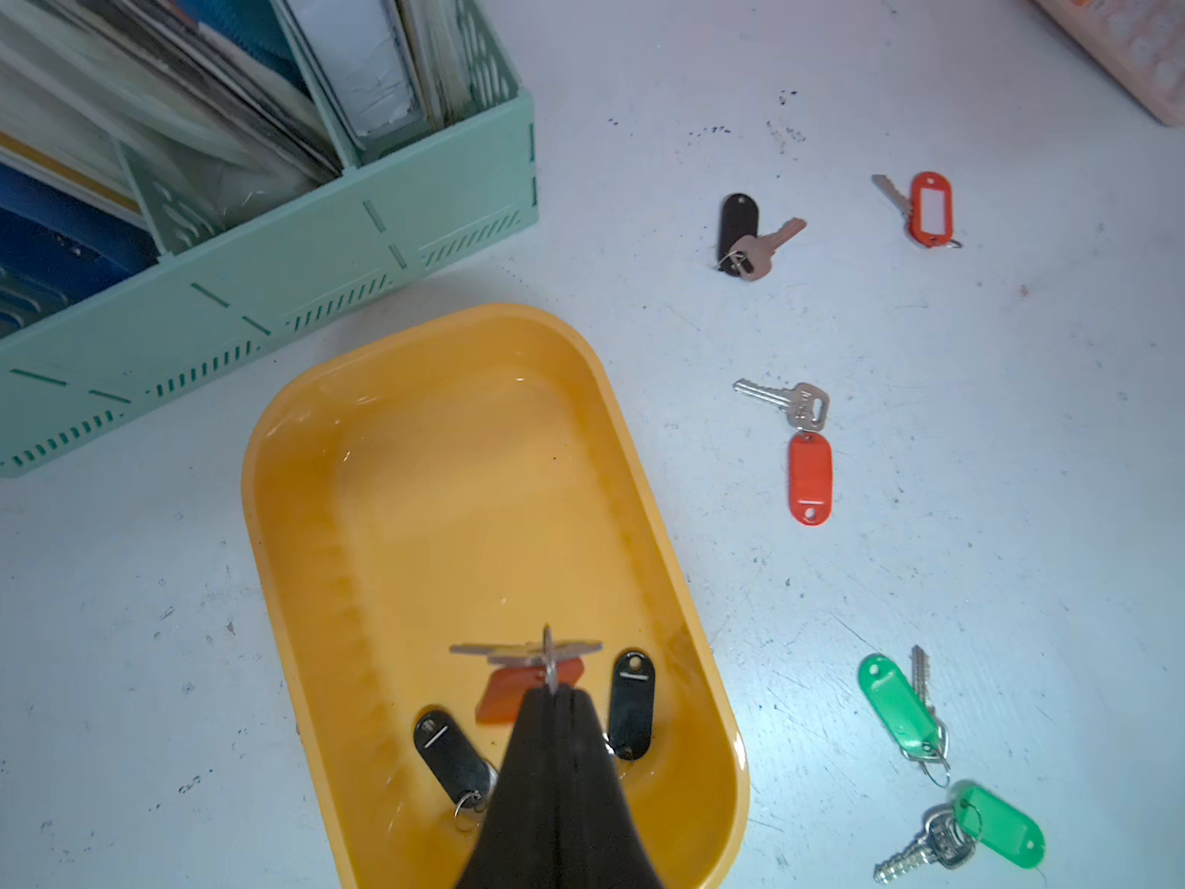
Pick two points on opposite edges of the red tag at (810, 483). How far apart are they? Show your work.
Real span ~ 4.8 cm
Edge pixels: (810, 433), (810, 524)
Apparent span = 524 - 433 = 91 px
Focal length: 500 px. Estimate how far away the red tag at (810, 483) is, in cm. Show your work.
Depth = focal length * real span / apparent span = 500 * 4.8 / 91 = 26.4 cm
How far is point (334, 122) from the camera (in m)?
0.216
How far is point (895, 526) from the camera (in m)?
0.275
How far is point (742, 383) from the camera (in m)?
0.287
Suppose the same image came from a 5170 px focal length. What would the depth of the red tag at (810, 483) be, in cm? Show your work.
Depth = focal length * real span / apparent span = 5170 * 4.8 / 91 = 272.7 cm
